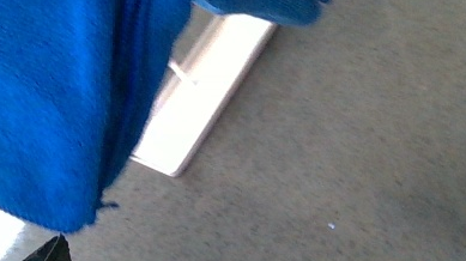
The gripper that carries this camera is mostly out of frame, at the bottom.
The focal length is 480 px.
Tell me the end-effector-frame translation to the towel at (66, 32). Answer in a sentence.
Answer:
The hand-frame displacement from the fingertips to the towel at (66, 32) is 2.3 inches left, 0.9 inches up and 3.0 inches forward.
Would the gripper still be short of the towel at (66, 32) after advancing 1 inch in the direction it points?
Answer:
yep
